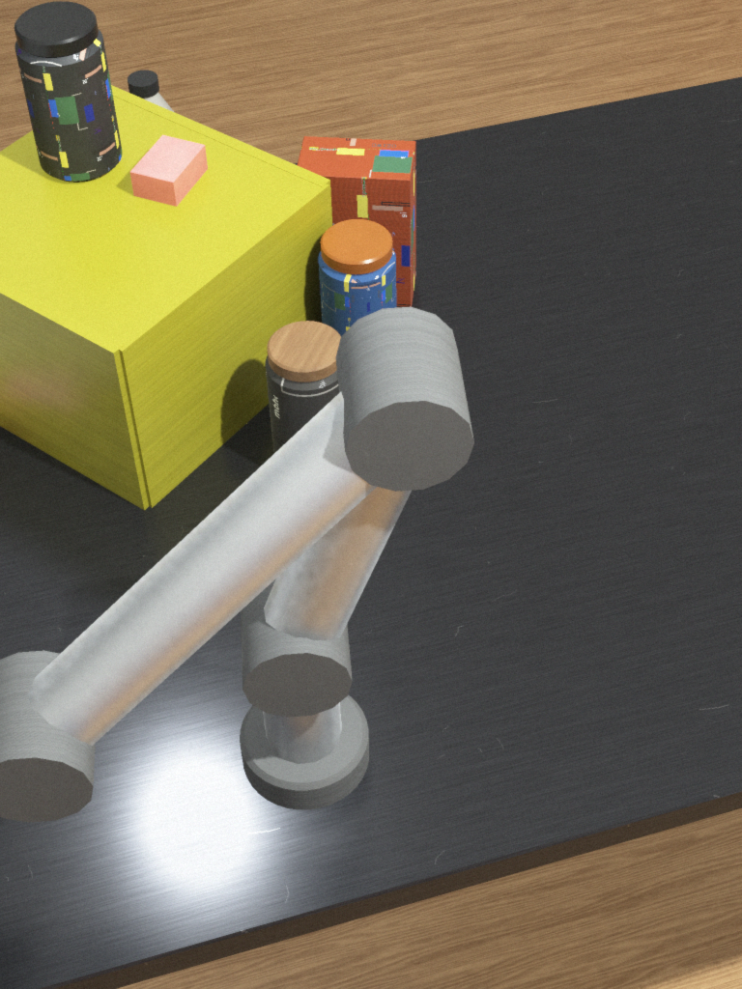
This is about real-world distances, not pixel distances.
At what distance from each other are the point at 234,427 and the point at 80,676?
50.5cm

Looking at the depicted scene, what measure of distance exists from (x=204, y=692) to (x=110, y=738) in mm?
81

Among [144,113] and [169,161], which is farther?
[144,113]

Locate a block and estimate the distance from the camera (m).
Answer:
(169,170), 1.323 m

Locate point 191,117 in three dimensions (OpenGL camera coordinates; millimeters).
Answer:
(-389, 818, -3309)

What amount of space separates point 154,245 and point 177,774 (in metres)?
0.45

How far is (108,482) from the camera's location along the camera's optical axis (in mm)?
1349

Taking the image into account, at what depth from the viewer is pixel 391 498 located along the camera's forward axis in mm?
918

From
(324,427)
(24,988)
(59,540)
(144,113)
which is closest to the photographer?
(324,427)

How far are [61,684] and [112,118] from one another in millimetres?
605

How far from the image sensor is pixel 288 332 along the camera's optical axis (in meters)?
1.28

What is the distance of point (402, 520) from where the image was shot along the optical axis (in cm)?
132.5

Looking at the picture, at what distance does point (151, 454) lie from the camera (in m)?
1.30

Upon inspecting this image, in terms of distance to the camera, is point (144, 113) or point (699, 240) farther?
point (699, 240)

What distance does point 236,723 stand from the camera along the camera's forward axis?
3.891 feet

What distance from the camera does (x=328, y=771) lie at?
3.656 ft

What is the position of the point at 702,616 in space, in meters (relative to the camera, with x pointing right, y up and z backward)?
(0.271, -0.100, -1.247)

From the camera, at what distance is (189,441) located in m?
1.34
